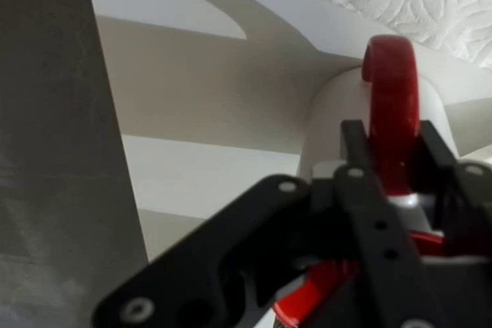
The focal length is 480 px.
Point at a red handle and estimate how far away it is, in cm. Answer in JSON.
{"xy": [388, 70], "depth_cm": 16.0}
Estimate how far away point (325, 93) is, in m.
0.244
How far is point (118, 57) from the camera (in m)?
0.249
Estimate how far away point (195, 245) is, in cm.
9.8
